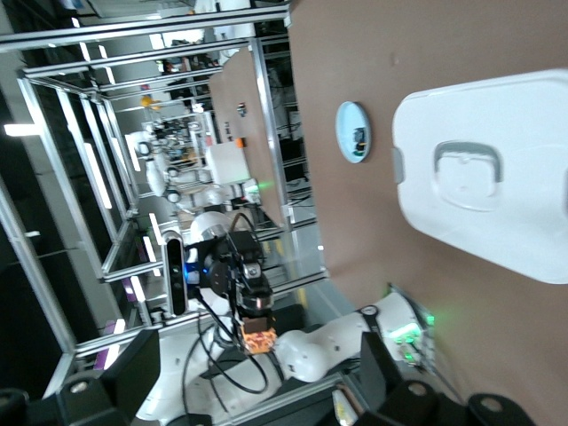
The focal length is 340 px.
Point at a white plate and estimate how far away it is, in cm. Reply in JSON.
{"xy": [351, 120], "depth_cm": 102.6}
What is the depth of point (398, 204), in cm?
92.9
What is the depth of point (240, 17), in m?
1.283
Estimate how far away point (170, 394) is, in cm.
67.7
